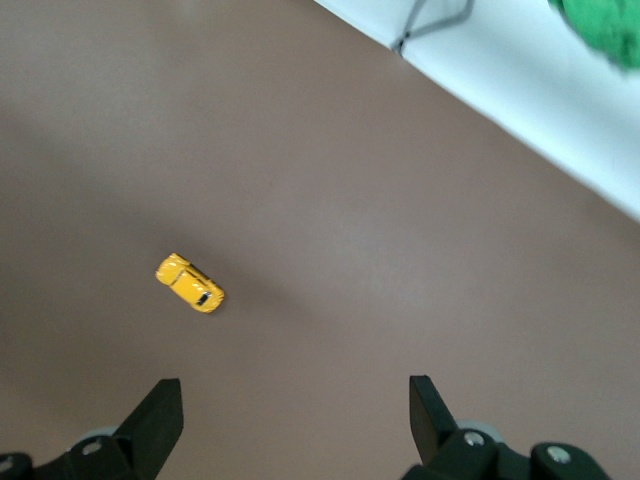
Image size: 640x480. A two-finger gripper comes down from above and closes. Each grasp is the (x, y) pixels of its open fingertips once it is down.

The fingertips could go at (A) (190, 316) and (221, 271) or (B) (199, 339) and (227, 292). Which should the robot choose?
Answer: A

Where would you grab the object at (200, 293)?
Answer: [[177, 307], [208, 259]]

